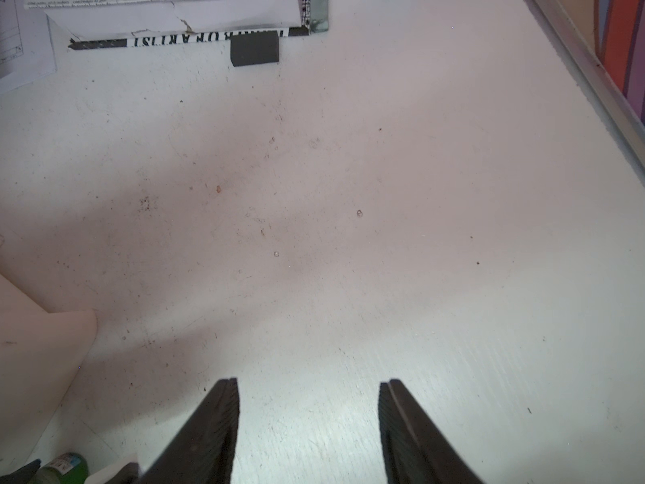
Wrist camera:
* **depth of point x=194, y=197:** 24.0cm
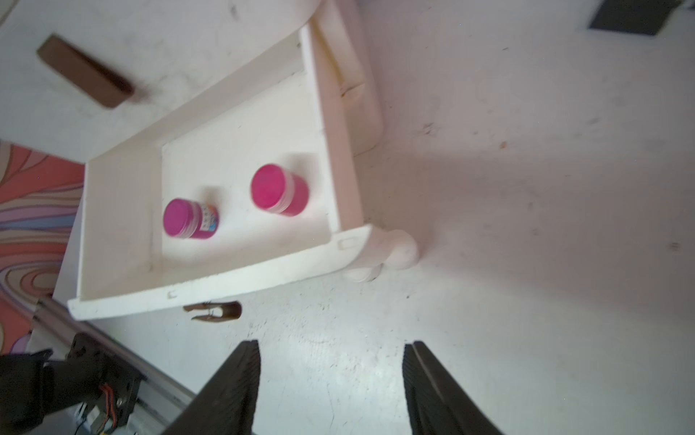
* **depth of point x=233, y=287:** 15.9cm
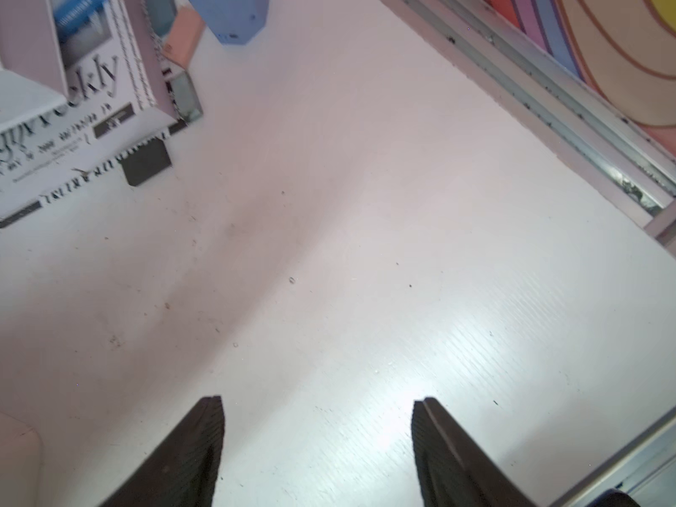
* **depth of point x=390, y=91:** 23.6cm
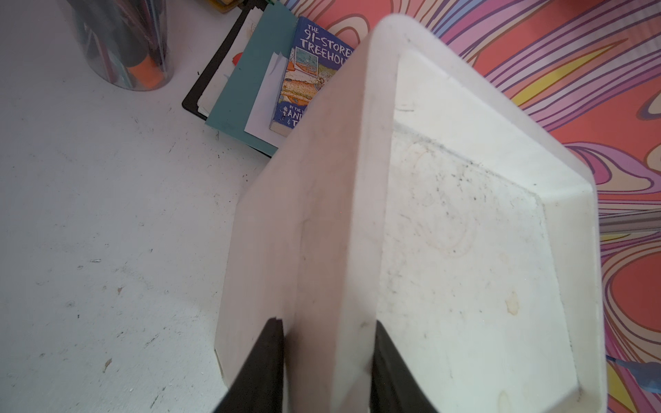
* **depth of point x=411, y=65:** 10.3cm
